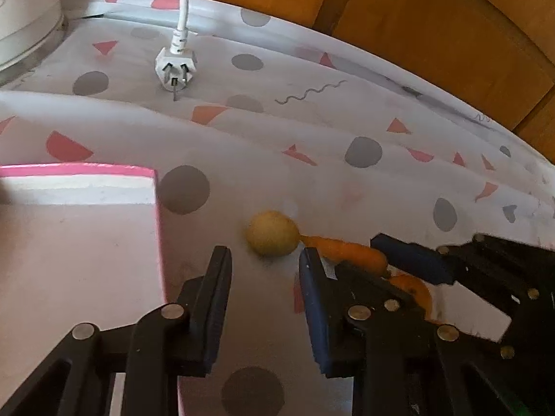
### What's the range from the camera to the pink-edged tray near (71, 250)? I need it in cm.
About 12.9 cm.

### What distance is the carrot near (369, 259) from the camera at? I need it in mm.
Maybe 160 mm.

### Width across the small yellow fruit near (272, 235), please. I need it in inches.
About 1.1 in, judging by the image.

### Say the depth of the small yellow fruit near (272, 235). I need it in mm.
Approximately 152 mm.

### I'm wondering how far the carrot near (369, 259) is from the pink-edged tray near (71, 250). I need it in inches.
Roughly 6.5 in in a straight line.

